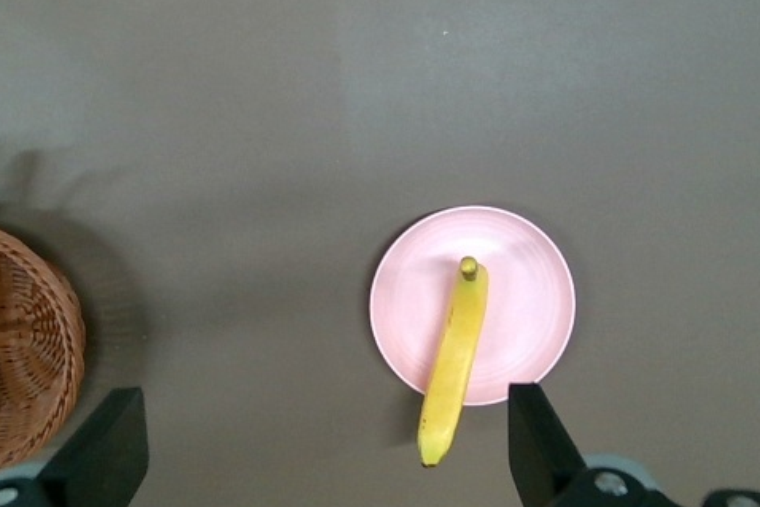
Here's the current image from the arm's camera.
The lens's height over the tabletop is 60.1 cm.
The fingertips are 44.3 cm off the tabletop.
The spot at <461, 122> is 0.0 cm above the tabletop.
